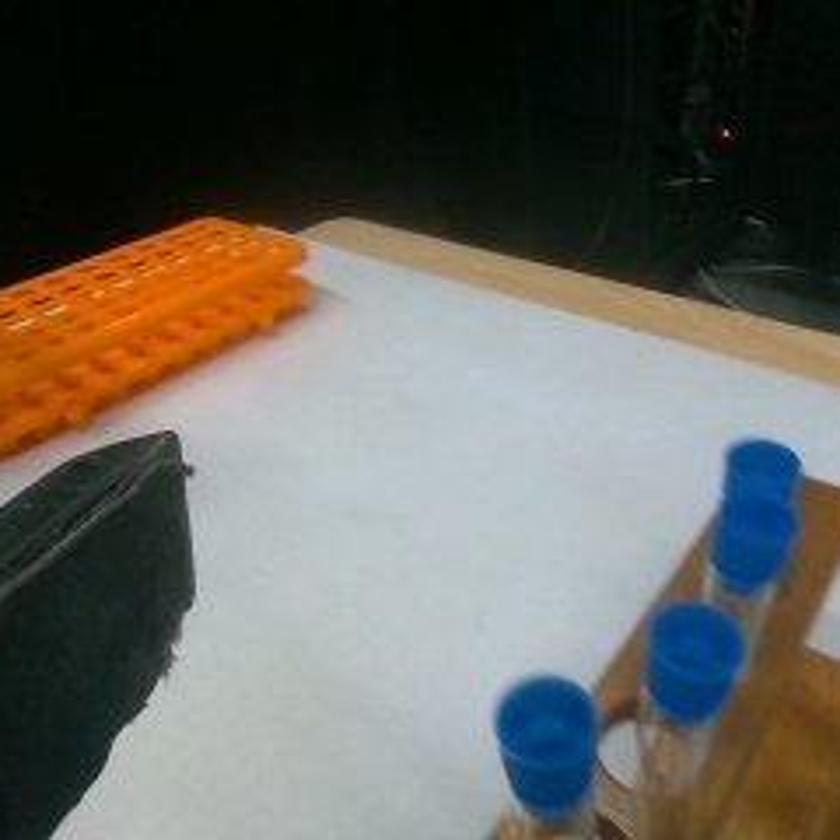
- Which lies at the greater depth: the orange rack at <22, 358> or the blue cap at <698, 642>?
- The orange rack is more distant.
